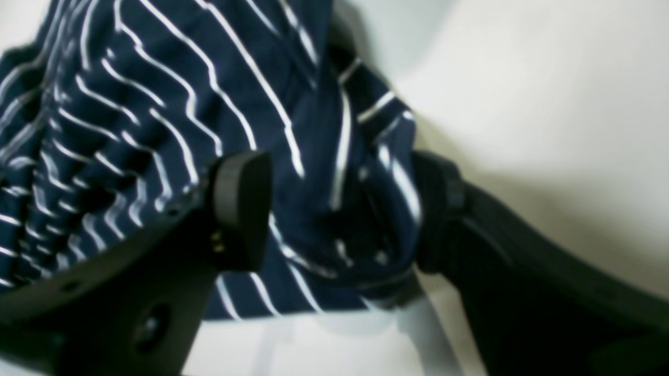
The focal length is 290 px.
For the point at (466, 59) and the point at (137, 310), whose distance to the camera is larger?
the point at (466, 59)

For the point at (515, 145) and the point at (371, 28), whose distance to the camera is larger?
the point at (371, 28)

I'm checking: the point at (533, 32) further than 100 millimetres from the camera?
yep

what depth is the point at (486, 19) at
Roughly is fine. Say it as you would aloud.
one hundred sixty millimetres

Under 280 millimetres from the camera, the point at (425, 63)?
yep

